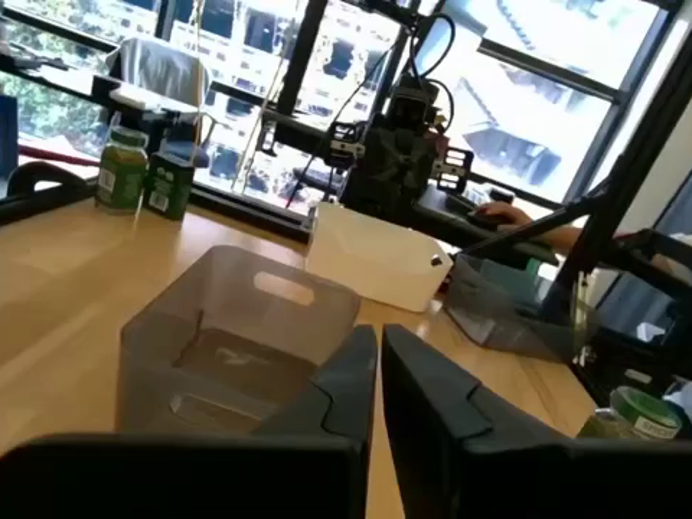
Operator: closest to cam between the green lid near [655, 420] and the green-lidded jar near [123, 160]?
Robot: green lid
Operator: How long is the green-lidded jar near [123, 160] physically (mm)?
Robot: 112
